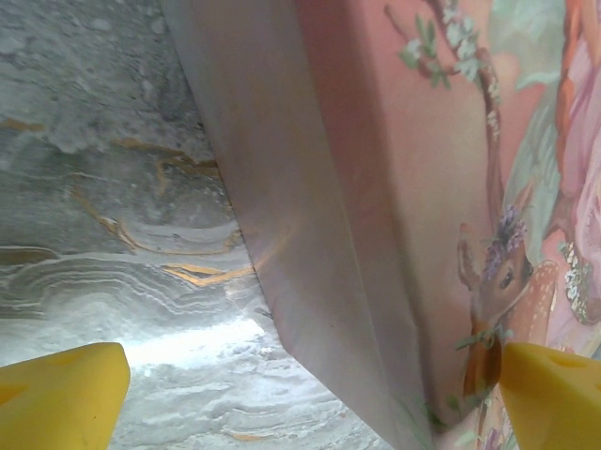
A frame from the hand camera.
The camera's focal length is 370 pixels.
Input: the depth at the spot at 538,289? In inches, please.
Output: 3.9 inches
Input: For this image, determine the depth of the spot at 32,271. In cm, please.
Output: 10.4 centimetres
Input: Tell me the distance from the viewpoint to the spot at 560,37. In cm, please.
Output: 7.8 centimetres
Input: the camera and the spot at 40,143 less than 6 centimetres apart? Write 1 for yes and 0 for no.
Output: 0
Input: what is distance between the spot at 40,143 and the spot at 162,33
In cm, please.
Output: 4.7 centimetres
